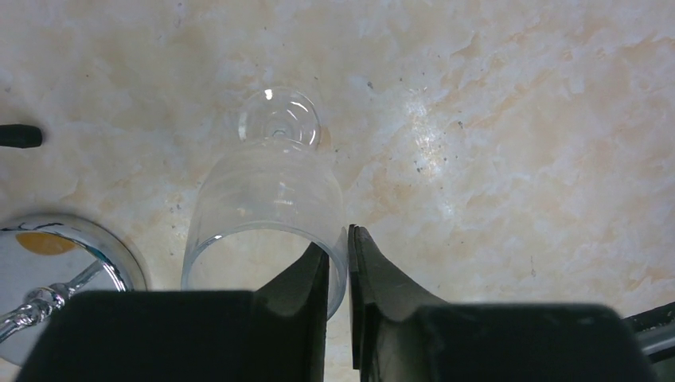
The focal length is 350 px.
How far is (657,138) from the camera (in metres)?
0.304

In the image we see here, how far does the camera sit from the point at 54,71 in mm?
266

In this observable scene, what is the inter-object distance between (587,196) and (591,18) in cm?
15.2

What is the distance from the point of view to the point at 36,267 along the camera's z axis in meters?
0.281

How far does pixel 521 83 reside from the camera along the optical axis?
0.287 metres

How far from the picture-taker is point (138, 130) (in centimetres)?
28.0

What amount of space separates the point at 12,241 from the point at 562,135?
47.1 cm

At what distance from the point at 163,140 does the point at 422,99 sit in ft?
0.712

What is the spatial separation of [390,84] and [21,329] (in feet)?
1.196

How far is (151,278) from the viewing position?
310mm

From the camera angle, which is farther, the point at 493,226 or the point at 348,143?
the point at 493,226

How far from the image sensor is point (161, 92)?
0.274 m

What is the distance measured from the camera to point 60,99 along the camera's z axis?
0.271 m

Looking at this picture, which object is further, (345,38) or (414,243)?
(414,243)

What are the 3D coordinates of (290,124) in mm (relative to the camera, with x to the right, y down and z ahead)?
(-44, -55, 285)

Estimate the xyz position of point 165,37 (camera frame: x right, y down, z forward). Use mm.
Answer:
(-139, -119, 265)

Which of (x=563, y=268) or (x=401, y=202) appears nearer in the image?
(x=401, y=202)
